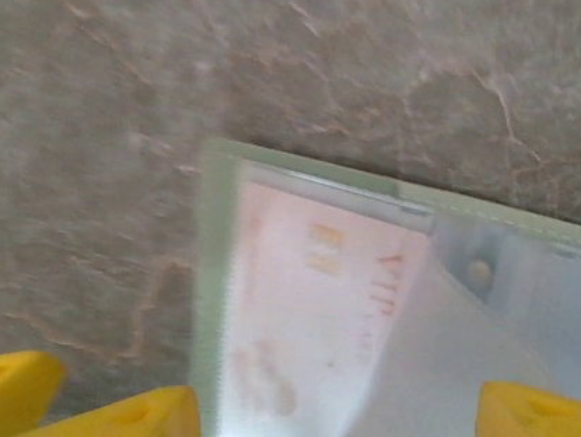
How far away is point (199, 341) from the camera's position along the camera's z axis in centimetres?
18.0

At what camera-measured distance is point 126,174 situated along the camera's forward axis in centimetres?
19.1

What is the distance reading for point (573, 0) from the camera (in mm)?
101

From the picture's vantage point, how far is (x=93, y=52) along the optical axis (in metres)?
0.191

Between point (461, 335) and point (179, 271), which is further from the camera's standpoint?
point (179, 271)

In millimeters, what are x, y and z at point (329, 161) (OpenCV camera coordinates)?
(10, -15, 141)

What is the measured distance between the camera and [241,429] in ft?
0.543

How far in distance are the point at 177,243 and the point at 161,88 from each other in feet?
0.162

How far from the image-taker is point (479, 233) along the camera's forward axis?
11.8 centimetres

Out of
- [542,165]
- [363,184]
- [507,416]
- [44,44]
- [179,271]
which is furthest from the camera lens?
[44,44]

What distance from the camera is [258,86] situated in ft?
0.495

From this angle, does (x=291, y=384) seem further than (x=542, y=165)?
Yes

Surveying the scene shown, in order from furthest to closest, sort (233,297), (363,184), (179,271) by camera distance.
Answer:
(179,271) > (233,297) > (363,184)

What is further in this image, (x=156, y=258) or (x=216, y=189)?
(x=156, y=258)

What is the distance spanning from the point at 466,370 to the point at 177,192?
0.103 metres

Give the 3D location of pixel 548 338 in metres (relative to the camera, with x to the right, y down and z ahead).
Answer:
(0.056, 0.026, 0.115)

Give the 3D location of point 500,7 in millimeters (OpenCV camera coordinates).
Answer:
(44, -44, 110)

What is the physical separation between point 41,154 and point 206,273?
94mm

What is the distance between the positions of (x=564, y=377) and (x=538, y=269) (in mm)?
24

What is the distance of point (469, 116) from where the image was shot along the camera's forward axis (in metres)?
0.117

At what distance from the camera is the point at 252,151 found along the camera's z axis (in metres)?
0.155

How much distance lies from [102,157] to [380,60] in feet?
0.369
